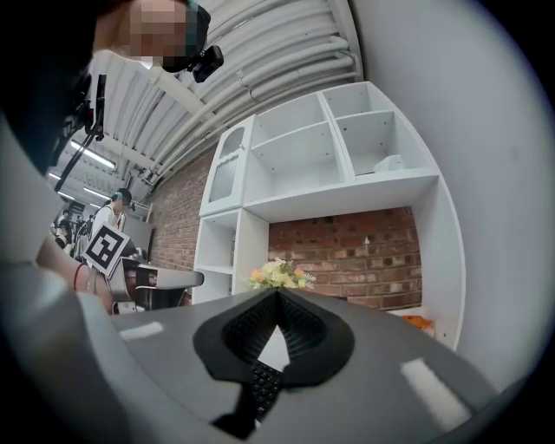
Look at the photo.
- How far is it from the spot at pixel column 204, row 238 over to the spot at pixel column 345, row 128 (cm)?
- 83.1 centimeters
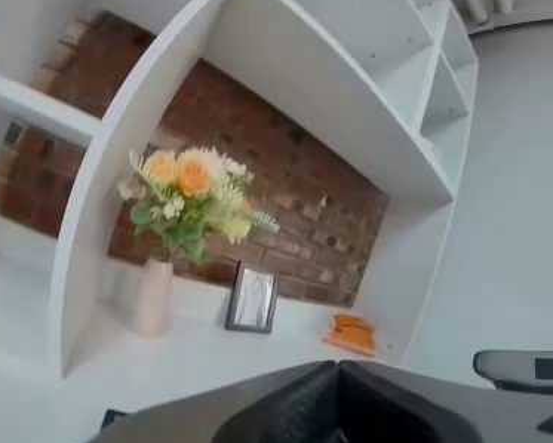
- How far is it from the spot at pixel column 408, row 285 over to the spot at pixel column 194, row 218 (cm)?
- 56.9 centimeters
